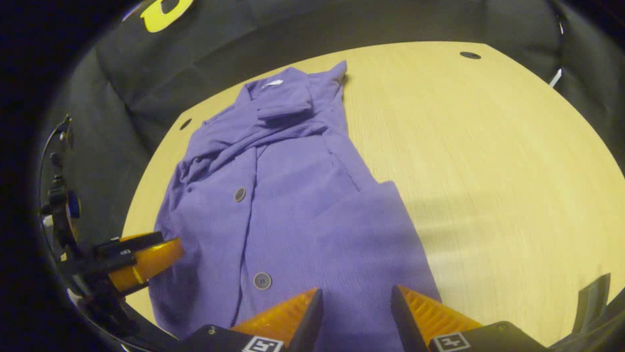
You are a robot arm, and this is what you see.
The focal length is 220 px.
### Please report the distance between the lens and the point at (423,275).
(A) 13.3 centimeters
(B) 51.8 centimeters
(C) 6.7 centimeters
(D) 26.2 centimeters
(A)

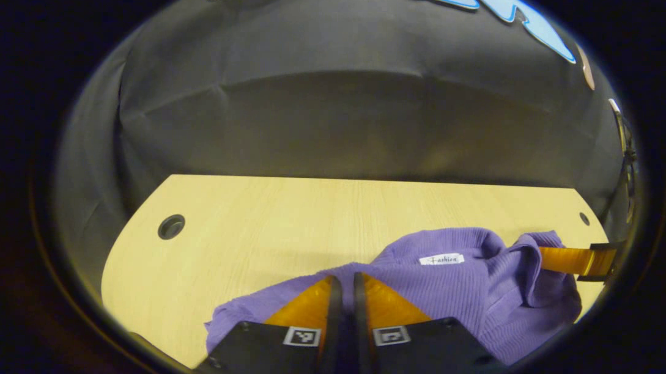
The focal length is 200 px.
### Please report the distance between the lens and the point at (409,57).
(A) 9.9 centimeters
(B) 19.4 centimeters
(B)

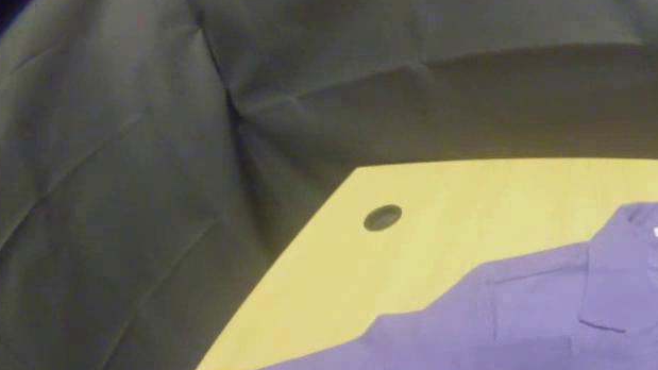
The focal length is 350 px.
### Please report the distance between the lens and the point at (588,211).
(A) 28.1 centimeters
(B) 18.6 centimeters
(A)

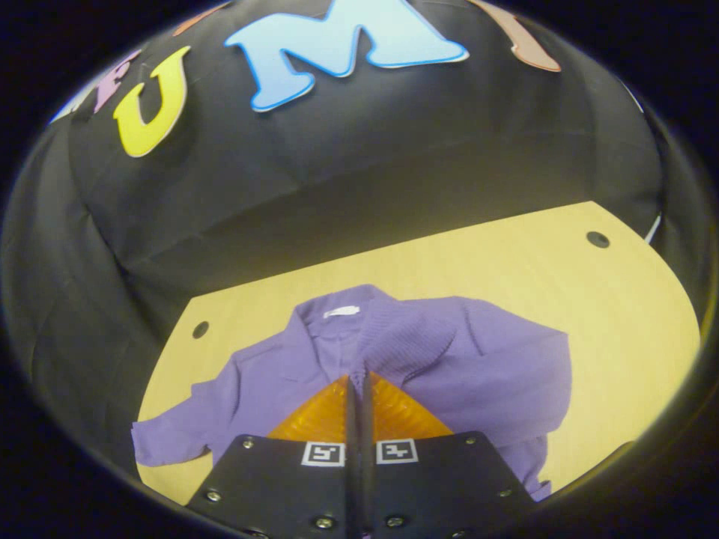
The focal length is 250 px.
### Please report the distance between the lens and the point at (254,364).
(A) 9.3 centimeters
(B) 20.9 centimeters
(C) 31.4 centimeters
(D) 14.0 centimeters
(C)

